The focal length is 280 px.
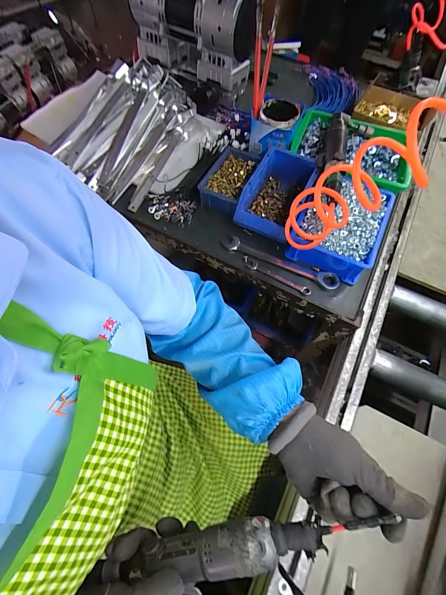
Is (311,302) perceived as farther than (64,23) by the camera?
No

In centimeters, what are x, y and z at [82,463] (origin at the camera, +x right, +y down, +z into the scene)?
(-10.1, 12.0, 20.5)

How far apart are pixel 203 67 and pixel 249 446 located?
35.02 inches

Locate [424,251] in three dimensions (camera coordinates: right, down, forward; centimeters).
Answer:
(41.3, -9.4, 57.8)

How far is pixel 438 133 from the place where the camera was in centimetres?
70.2

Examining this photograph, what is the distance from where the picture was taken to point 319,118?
2.043 ft

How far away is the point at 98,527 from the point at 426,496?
428mm

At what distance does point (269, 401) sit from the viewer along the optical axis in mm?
306

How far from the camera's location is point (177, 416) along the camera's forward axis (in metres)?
0.498

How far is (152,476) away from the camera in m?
0.415

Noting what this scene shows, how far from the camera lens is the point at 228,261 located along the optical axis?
0.536 m

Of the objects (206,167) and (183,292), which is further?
(206,167)

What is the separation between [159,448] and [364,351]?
370 mm

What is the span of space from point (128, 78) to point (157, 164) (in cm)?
20.1

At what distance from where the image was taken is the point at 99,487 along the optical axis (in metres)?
0.232

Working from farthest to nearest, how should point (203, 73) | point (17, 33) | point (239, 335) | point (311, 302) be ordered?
point (17, 33), point (203, 73), point (311, 302), point (239, 335)

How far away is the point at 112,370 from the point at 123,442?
0.061 m

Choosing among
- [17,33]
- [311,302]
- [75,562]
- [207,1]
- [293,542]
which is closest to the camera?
[75,562]

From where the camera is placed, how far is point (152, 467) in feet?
1.383

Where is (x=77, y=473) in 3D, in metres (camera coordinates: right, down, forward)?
(-0.103, 0.124, 0.201)

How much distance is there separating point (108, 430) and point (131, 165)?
580mm

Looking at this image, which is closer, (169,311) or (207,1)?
(169,311)

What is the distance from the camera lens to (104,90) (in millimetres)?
673
